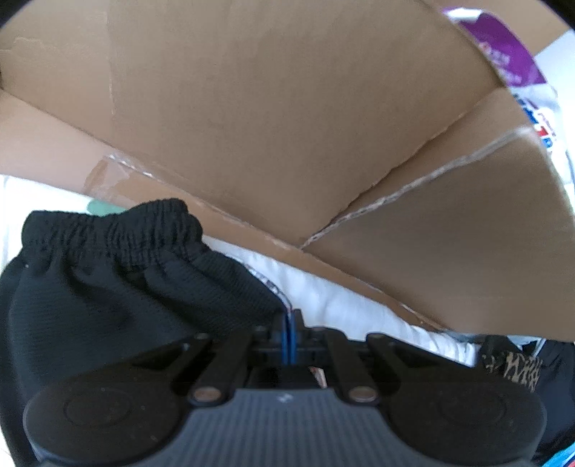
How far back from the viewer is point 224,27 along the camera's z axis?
0.094 m

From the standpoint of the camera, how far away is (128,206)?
0.641 ft

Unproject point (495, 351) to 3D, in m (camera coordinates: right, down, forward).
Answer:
(0.245, 0.118, 0.228)

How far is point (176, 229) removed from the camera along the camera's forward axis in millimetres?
165

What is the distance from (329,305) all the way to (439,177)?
0.153 meters

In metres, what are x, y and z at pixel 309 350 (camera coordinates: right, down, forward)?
(0.009, 0.038, 0.098)

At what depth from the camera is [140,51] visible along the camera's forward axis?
11.5 centimetres

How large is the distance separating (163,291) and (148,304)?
0.046 feet

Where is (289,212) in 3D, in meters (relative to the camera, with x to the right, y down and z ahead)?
(0.002, -0.031, 0.214)

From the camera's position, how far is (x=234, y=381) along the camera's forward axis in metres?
0.063

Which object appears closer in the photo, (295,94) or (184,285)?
(295,94)

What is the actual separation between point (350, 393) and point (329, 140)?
0.128m

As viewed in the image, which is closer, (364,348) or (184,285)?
(364,348)

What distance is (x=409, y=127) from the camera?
0.114 m

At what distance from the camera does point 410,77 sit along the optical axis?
0.298ft

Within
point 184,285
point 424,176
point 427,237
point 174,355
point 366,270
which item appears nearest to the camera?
point 174,355

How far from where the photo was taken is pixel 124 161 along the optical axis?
20.4 centimetres

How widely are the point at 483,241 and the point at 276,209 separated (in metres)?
0.155

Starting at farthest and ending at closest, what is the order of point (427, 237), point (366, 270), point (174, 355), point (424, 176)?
1. point (366, 270)
2. point (427, 237)
3. point (424, 176)
4. point (174, 355)

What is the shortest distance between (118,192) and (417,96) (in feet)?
0.748

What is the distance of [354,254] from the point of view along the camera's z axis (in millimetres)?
207

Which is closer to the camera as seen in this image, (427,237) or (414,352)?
(414,352)

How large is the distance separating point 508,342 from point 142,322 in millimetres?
364
